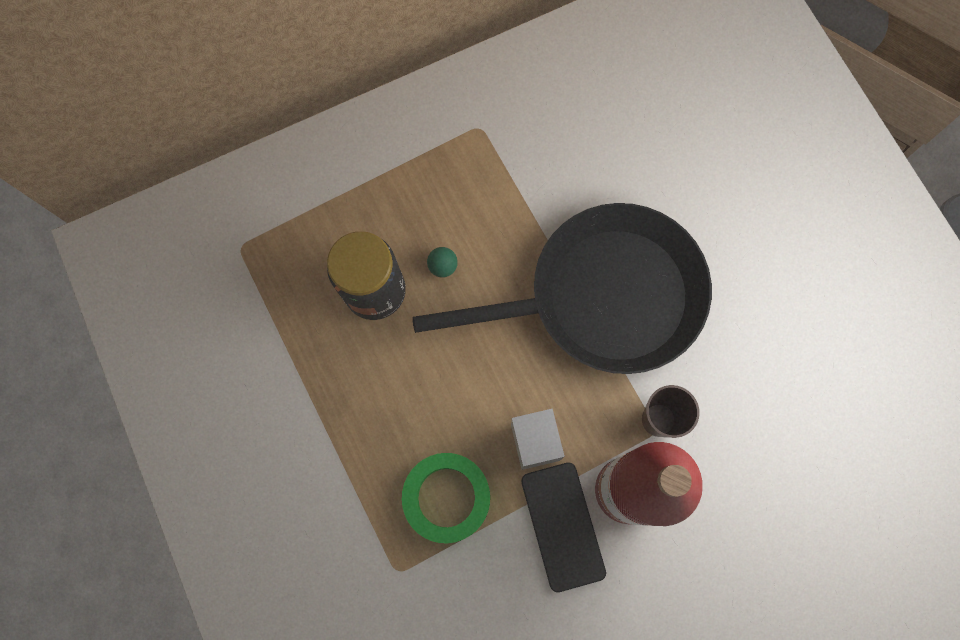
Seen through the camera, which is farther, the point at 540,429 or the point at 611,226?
the point at 611,226

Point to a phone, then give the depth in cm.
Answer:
[563, 527], 109.0 cm

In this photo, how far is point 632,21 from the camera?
126.7cm

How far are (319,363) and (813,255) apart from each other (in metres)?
0.711

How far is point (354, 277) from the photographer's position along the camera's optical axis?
1039 mm

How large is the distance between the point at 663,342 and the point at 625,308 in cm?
7.0

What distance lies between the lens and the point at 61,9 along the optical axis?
3.047ft

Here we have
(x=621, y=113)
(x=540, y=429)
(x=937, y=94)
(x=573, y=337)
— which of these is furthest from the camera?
(x=937, y=94)

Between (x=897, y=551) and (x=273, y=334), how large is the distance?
0.883m

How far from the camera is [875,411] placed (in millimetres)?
1124

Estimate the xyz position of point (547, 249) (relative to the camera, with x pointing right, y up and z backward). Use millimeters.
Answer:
(93, 97, -1144)

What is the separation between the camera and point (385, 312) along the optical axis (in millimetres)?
1139

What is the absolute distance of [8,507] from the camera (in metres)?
1.938

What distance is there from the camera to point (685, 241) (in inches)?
45.12

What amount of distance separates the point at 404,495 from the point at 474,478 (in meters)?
0.094

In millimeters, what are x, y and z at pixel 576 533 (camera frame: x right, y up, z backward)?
(126, -279, -1088)

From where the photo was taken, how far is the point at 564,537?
3.566 ft

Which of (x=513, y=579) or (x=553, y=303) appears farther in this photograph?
(x=553, y=303)
